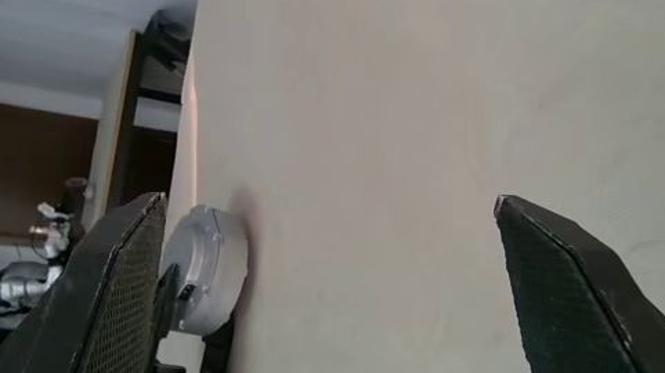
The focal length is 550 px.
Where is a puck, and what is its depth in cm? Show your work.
Location: (205, 268)
Edge pixels: (189, 333), (217, 208)
Apparent span = sqrt((217 - 189)**2 + (333 - 208)**2) = 128 px
Actual span ~ 9.8 cm
Depth = focal length * actual span / apparent span = 550 * 9.8 / 128 = 42.1 cm
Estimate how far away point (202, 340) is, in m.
0.423
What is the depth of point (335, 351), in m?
0.302
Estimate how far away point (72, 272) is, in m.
0.078
